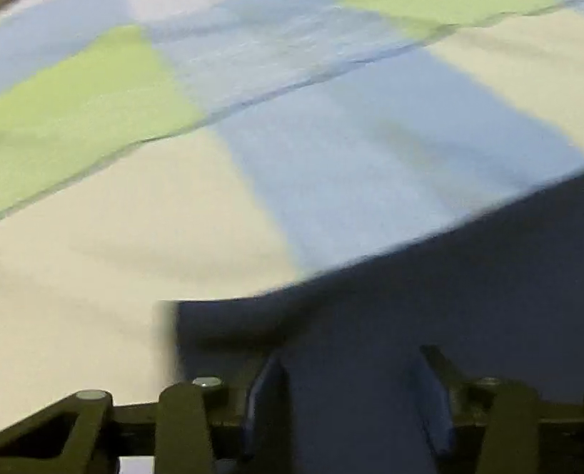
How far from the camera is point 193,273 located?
18.2 centimetres

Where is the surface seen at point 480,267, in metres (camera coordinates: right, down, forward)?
(0.059, 0.010, 0.159)

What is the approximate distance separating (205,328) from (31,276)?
0.283ft

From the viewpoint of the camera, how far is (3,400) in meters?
0.158

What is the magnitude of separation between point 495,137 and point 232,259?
0.390 ft

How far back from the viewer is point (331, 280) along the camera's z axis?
6.62 inches

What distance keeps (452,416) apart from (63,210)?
0.620 ft

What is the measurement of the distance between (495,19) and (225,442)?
0.959ft

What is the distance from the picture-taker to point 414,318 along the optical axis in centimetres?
15.2

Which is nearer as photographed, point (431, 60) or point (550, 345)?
point (550, 345)

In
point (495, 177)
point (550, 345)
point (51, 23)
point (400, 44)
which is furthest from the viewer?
point (51, 23)

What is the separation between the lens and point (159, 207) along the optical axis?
20.9 centimetres

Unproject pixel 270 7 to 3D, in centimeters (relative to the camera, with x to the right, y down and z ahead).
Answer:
(-1.8, -15.6, 33.6)

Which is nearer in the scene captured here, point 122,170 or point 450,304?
point 450,304

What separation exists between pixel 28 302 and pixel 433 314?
0.489 ft

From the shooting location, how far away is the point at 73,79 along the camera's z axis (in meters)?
0.312

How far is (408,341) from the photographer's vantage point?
0.148 m

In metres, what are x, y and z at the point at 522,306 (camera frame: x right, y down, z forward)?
(0.069, 0.021, 0.148)

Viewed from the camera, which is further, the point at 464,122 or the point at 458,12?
the point at 458,12

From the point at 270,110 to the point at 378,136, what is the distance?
0.186ft

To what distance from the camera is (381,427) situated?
134 millimetres

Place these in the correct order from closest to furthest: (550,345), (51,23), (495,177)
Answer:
(550,345) < (495,177) < (51,23)

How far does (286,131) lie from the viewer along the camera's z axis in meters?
0.231
